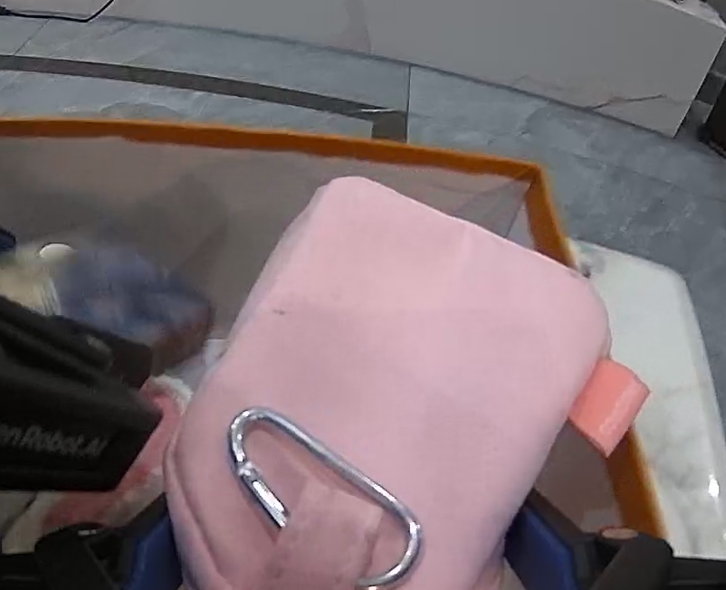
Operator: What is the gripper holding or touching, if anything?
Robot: A pink pouch with a metal clip.
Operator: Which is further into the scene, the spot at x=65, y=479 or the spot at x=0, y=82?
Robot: The spot at x=0, y=82
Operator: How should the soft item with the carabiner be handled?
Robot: Grip it gently and keep the clip from snagging.
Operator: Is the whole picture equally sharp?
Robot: No, the left side is blurry.
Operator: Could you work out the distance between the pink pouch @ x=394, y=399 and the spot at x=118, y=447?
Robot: Approx. 5.3cm
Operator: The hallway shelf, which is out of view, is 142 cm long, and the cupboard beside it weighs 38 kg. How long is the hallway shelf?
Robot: 142 cm
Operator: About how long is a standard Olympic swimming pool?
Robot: A standard Olympic swimming pool is 50 metres long.
